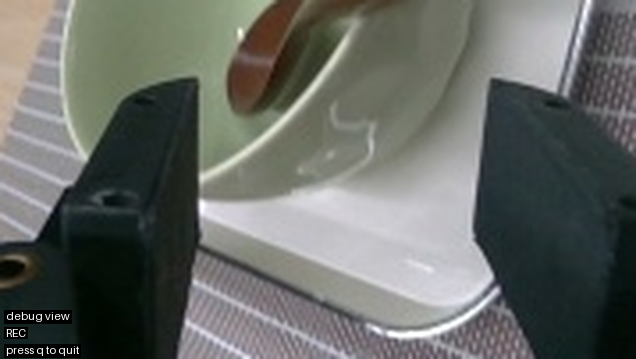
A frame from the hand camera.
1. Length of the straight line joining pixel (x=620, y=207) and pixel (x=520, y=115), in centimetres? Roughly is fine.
That's roughly 2cm.
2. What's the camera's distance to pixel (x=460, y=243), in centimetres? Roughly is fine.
Depth: 20cm.
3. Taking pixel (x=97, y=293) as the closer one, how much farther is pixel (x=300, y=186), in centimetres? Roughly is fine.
My estimate is 11cm.
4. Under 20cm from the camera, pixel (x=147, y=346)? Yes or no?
Yes
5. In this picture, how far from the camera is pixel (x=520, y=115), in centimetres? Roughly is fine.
9cm or so.
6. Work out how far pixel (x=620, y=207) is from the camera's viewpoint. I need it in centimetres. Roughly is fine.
That's 7cm.
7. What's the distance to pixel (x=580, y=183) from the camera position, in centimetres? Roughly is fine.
Around 8cm.
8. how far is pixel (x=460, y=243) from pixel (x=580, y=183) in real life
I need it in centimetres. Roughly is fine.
Estimated: 12cm.
